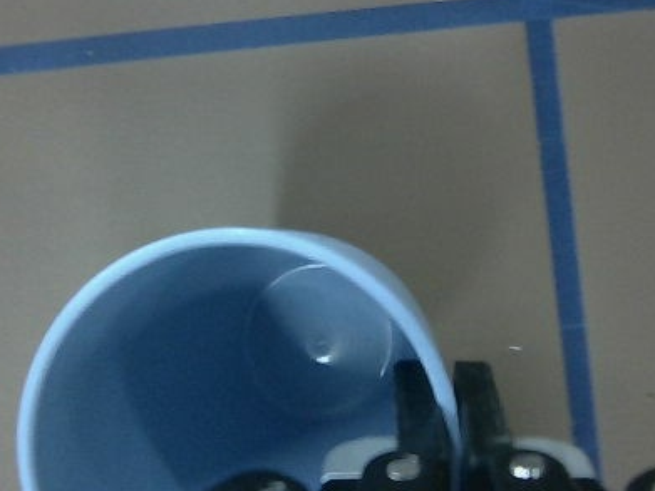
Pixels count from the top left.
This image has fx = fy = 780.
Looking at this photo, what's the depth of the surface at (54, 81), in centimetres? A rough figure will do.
28 centimetres.

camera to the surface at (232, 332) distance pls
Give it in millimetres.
249 millimetres.

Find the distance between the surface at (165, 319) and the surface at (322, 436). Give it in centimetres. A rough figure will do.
7 centimetres.

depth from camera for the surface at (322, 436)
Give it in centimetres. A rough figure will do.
25 centimetres.

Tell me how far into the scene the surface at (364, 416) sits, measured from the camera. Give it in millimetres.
260 millimetres.

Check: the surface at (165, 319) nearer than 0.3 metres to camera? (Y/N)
Y.

